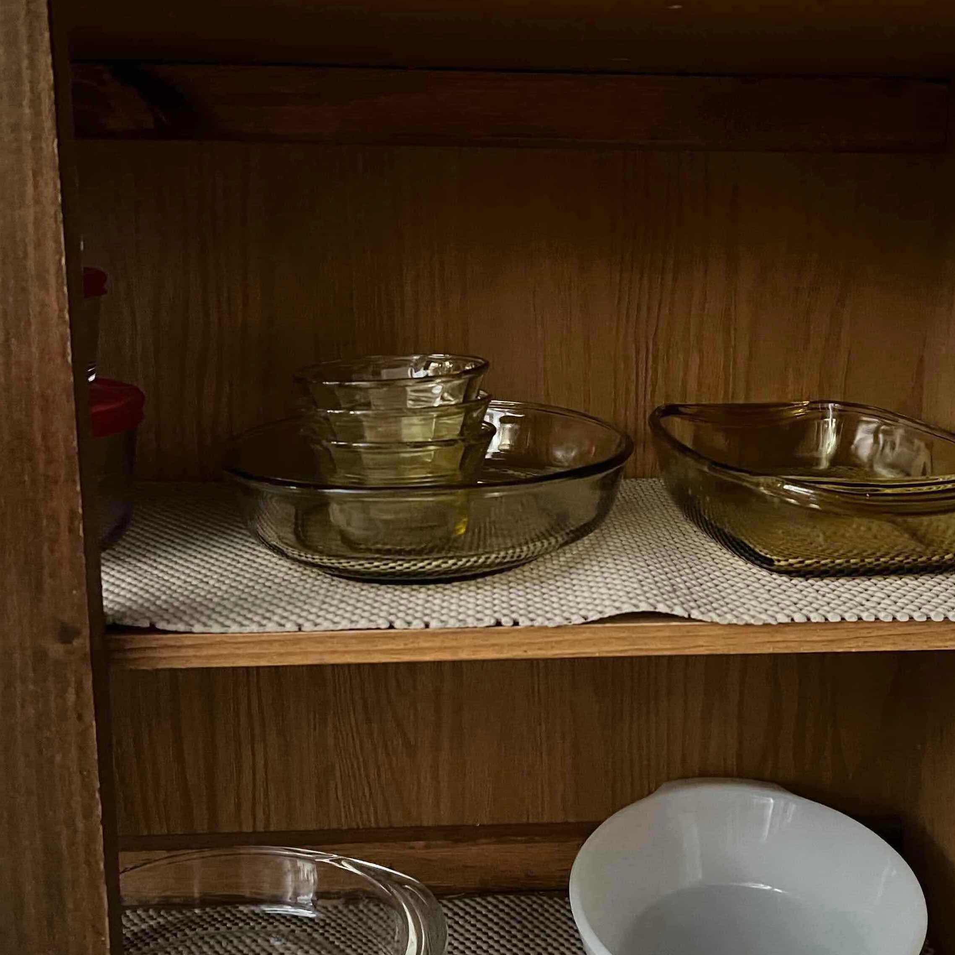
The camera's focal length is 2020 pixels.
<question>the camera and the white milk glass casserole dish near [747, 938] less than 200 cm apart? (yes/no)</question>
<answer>yes</answer>
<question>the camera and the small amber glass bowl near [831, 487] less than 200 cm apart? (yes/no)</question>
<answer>yes</answer>
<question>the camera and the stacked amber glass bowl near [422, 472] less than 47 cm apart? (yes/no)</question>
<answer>no</answer>
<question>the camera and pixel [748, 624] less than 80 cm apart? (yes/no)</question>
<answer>no</answer>
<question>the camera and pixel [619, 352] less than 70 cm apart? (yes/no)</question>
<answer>no</answer>
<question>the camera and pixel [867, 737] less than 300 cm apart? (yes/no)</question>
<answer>yes</answer>
